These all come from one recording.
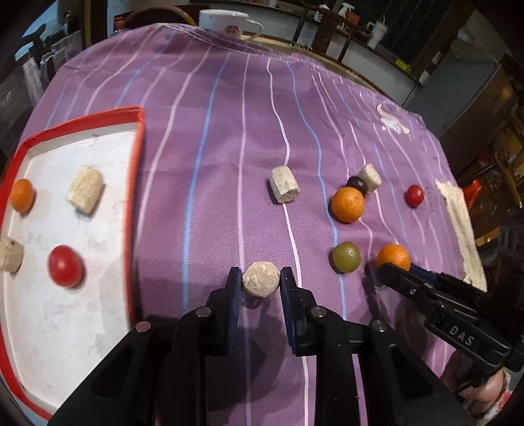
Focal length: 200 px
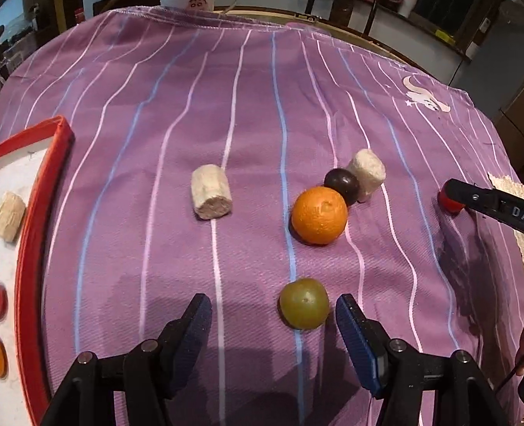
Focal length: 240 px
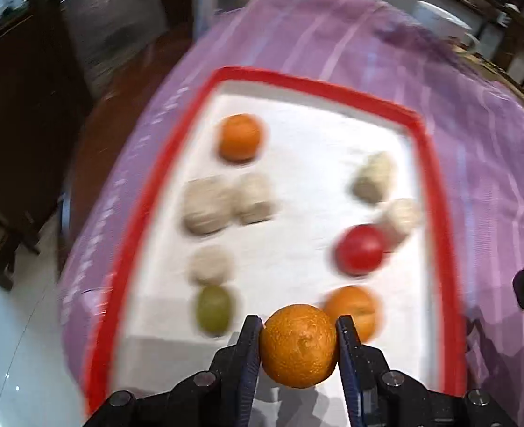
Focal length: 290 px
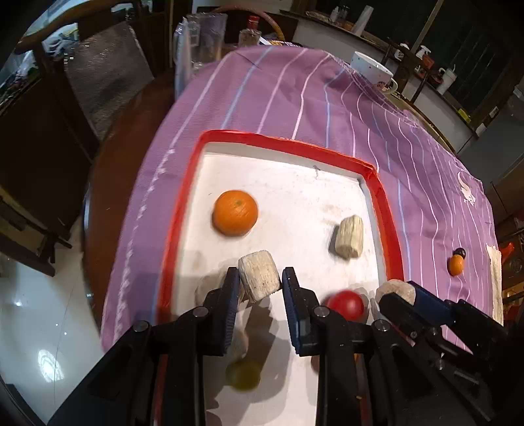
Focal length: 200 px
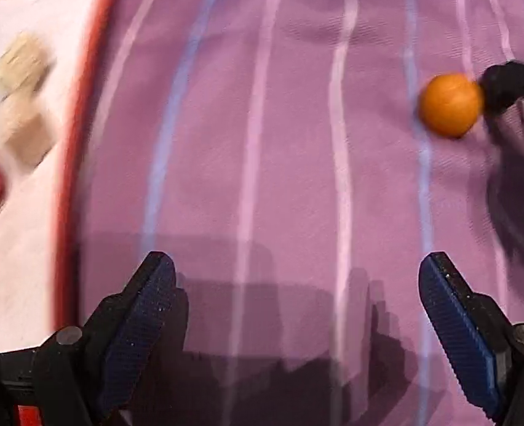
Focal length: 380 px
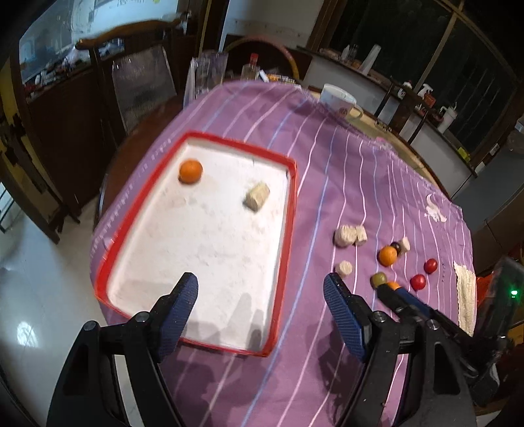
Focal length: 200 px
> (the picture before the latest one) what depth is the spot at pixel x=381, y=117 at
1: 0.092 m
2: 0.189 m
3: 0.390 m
2
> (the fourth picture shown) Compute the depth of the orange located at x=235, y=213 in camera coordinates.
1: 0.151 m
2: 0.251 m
1
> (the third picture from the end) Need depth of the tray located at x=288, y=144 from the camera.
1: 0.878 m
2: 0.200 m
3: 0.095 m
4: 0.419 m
2
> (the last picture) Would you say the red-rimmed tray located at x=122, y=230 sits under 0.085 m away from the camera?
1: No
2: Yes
1
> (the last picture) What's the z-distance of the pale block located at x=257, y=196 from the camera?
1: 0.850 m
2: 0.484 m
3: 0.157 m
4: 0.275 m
4
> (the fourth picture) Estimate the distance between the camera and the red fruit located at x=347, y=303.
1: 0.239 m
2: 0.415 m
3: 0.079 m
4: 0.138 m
4
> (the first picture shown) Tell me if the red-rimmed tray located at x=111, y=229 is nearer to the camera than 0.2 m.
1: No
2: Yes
2
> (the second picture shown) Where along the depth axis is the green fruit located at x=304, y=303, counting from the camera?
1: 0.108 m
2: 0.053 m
1
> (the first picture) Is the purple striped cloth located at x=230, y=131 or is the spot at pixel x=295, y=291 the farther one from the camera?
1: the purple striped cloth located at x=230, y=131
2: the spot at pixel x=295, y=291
1
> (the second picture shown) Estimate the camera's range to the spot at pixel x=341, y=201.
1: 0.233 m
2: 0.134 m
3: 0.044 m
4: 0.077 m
2
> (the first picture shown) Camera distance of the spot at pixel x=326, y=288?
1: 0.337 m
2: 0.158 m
2
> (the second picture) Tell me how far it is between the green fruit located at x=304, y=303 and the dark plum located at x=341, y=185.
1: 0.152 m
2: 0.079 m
2
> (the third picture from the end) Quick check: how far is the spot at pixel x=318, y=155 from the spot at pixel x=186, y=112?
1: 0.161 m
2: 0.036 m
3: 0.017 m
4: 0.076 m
1
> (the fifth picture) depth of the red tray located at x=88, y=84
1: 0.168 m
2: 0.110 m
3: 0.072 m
1
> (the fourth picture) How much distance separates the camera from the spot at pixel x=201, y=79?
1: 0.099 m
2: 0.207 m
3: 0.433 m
2
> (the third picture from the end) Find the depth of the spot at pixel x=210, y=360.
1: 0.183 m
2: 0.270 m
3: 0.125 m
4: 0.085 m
3
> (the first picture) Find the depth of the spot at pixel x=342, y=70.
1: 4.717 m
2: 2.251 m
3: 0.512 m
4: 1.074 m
3
